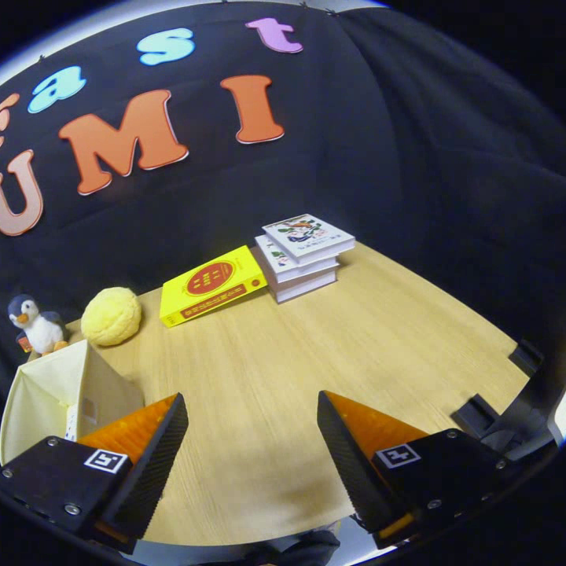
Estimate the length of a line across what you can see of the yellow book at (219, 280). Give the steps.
Actual span ~ 25.7 cm
Edges: (160, 307), (257, 264)
Apparent span = sqrt((257 - 160)**2 + (307 - 264)**2) = 106 px
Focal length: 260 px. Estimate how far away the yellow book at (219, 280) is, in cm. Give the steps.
Distance = focal length * actual span / apparent span = 260 * 25.7 / 106 = 63.0 cm
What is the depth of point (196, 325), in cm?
57.3
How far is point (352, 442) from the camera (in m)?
0.082
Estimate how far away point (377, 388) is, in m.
0.316
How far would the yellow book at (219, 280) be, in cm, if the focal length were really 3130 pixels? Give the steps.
Distance = focal length * actual span / apparent span = 3130 * 25.7 / 106 = 758.9 cm
